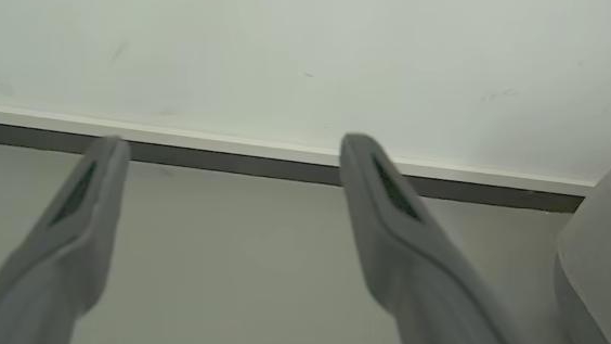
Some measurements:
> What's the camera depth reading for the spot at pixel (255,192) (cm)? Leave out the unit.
85.1
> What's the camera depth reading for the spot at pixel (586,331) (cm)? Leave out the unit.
70.2
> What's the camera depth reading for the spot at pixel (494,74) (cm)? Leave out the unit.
82.0
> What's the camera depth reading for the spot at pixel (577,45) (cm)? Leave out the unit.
80.7
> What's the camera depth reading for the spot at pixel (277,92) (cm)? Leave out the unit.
79.0
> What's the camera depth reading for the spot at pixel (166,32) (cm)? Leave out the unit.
70.1
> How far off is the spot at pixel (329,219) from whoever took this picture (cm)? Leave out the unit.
85.0
